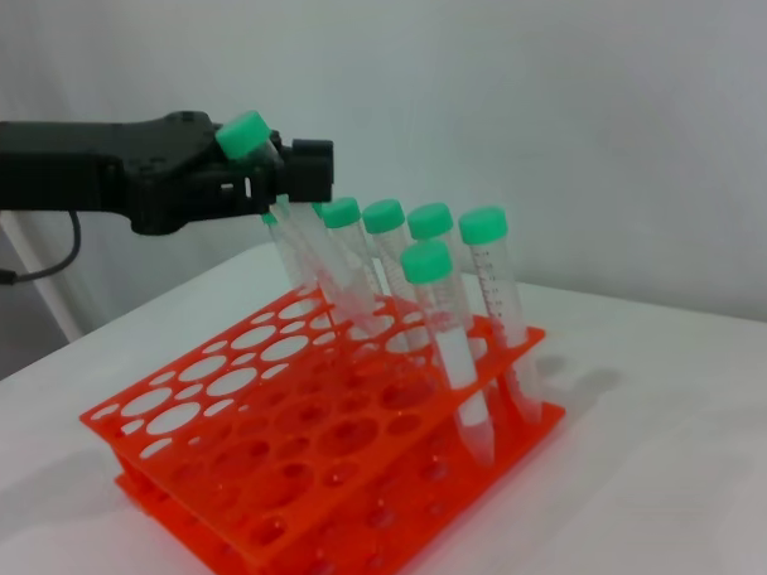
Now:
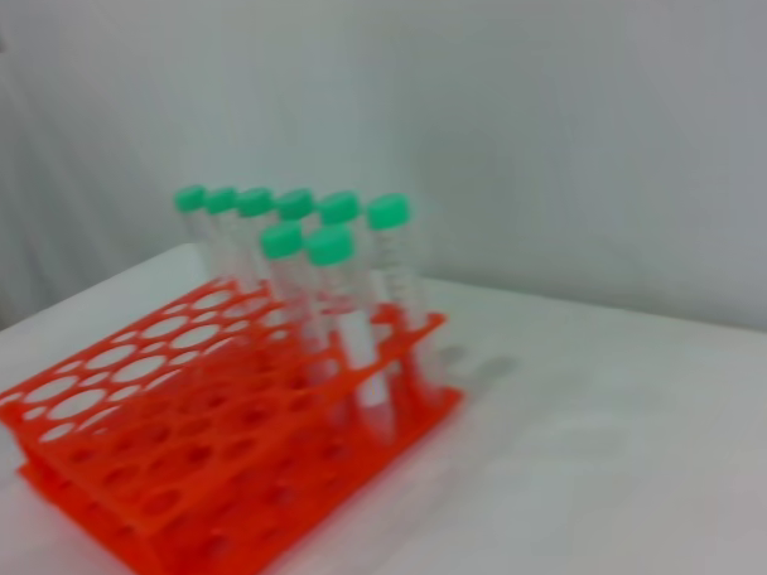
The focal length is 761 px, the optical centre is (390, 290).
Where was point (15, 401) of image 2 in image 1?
[112, 414]
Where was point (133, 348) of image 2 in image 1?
[224, 359]
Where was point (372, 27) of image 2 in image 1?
[457, 24]
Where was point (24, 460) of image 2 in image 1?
[122, 471]
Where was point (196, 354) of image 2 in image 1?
[286, 367]
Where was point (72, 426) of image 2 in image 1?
[170, 442]
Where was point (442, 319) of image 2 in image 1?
[541, 335]
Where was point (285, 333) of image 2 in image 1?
[375, 347]
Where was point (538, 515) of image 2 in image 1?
[655, 546]
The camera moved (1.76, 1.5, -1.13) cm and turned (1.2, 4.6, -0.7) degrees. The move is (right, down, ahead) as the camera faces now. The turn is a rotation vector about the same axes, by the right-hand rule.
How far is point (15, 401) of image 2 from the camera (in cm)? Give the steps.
In image 1: (112, 414)
Lens distortion: small
With the camera's turn undone = (112, 414) rotated by (-1.2, -4.6, 0.7) degrees = (38, 431)
Disparity in y = 431 - 401 = 30 px
Pixels from centre = 431 - 290 = 141 px
Depth = (focal length * move down - pixels from centre * move ahead) / disparity = (761 * 1.5 - 141 * (-1.13)) / 30 = (1141.5 - (-159.33)) / 30 = 1300.83 / 30 = 43.4 cm
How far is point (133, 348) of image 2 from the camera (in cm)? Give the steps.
In image 1: (224, 359)
Lens distortion: small
With the camera's turn undone = (224, 359) rotated by (-1.2, -4.6, 0.7) degrees = (157, 374)
Disparity in y = 374 - 348 = 26 px
Pixels from centre = 374 - 290 = 84 px
Depth = (focal length * move down - pixels from centre * move ahead) / disparity = (761 * 1.5 - 84 * (-1.13)) / 26 = (1141.5 - (-94.92)) / 26 = 1236.42 / 26 = 47.6 cm
